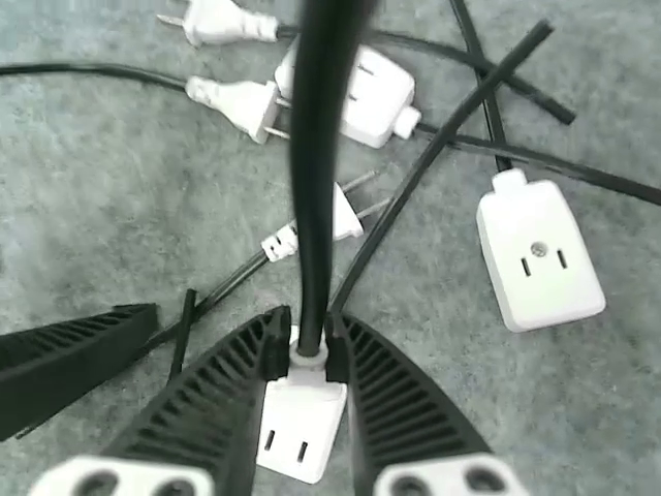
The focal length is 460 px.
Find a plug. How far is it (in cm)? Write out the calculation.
Location: (544, 281)
Endpoints: (508, 171), (559, 324)
Size in the image = sqrt((559 - 508)^2 + (324 - 171)^2) = 161 px
Actual size: about 5.7 cm
Depth = focal length * actual size / size in the image = 460 * 5.7 / 161 = 16.3 cm
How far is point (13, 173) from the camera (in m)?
0.215
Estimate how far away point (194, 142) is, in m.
0.204
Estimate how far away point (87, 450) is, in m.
0.193
